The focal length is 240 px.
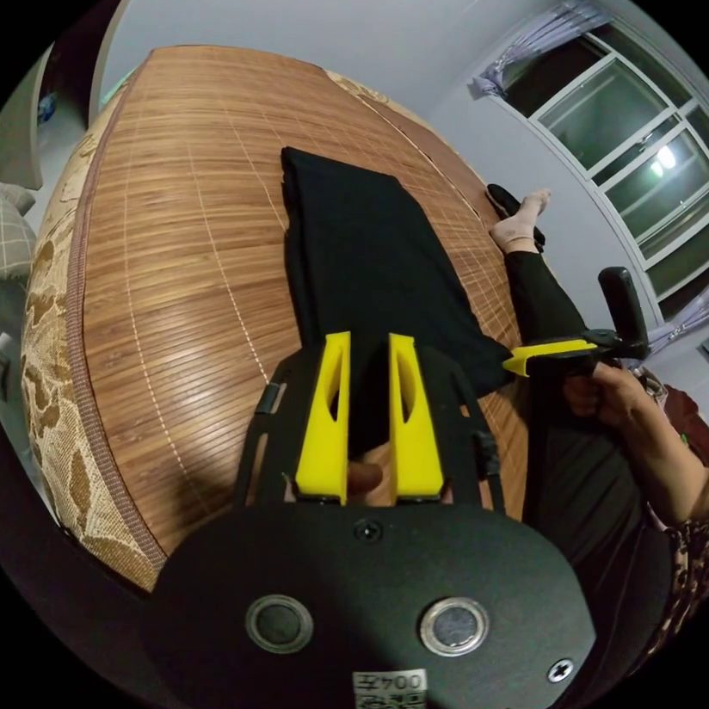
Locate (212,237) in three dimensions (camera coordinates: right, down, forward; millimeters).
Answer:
(-125, -99, 176)

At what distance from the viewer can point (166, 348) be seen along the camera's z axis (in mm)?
132

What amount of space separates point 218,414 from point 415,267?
25.5 cm

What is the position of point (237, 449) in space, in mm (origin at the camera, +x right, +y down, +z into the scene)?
(-74, 60, 137)

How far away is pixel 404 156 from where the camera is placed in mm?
528

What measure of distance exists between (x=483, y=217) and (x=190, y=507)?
0.935 m

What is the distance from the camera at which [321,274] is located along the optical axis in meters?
0.201

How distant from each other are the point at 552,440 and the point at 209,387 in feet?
1.514

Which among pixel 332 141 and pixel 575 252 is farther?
pixel 575 252

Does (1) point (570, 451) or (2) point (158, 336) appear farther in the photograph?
(1) point (570, 451)

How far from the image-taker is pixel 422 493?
0.061 meters

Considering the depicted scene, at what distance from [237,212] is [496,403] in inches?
15.35

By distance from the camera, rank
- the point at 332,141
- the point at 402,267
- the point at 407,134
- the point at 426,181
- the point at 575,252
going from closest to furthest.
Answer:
the point at 402,267, the point at 332,141, the point at 426,181, the point at 407,134, the point at 575,252

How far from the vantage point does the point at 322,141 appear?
0.343m

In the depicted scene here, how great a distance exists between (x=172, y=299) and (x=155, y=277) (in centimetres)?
2.6

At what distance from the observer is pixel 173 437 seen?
0.388ft

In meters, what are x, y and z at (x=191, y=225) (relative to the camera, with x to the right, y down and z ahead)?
(-0.146, -0.110, 0.168)

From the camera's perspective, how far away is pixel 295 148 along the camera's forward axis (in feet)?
0.965

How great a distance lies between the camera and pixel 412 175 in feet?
1.588

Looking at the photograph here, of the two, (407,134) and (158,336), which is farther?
(407,134)

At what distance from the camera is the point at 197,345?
14.4 cm

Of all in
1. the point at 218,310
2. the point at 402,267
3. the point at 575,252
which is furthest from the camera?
the point at 575,252

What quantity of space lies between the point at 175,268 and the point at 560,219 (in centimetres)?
244.8
